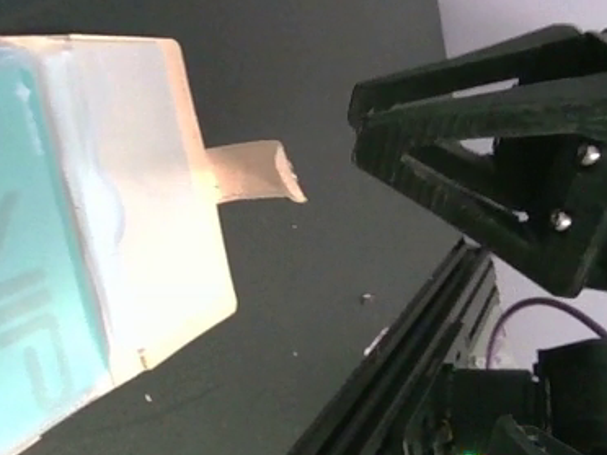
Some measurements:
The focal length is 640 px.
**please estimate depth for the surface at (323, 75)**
Roughly 36.4 cm

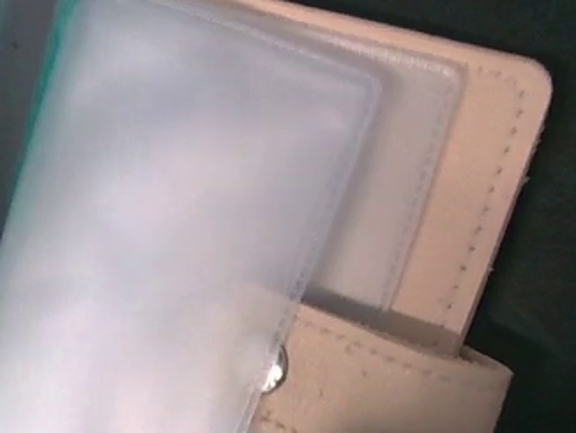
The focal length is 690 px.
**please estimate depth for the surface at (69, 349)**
Roughly 11.3 cm

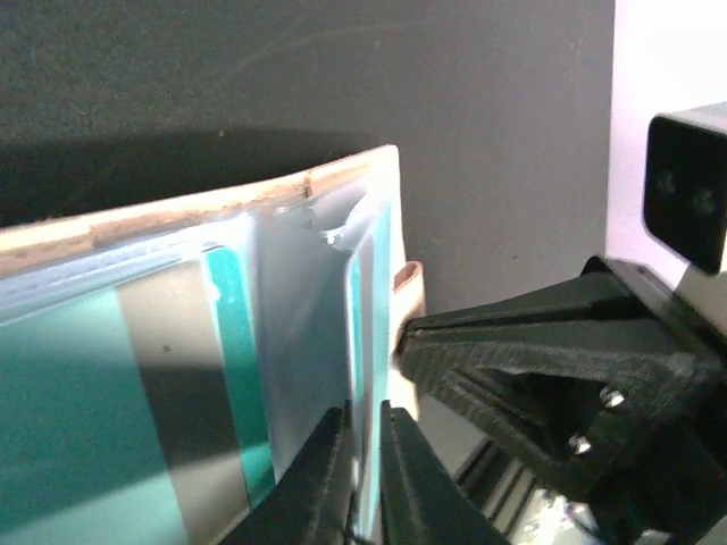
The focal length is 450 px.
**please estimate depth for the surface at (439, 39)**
Roughly 17.6 cm

